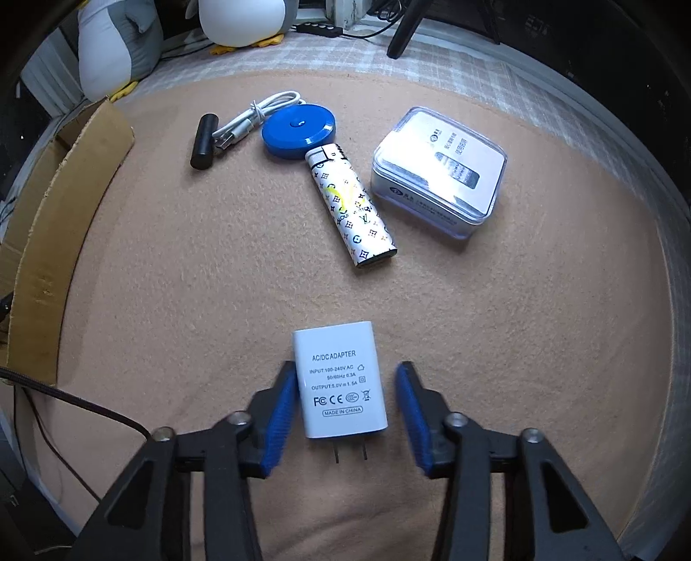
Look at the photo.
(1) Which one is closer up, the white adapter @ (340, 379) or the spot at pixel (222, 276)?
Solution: The white adapter @ (340, 379)
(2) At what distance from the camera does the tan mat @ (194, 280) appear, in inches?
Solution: About 6 inches
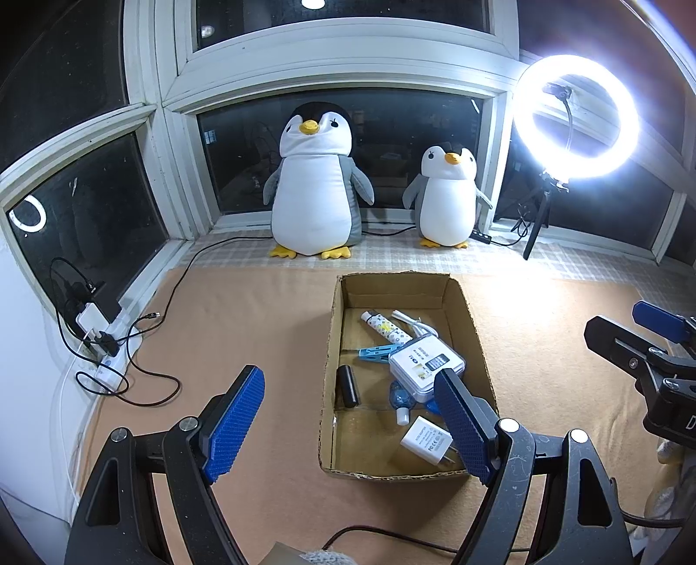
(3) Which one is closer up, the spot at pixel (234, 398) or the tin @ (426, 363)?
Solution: The spot at pixel (234, 398)
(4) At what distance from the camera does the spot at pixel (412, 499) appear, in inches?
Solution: About 9 inches
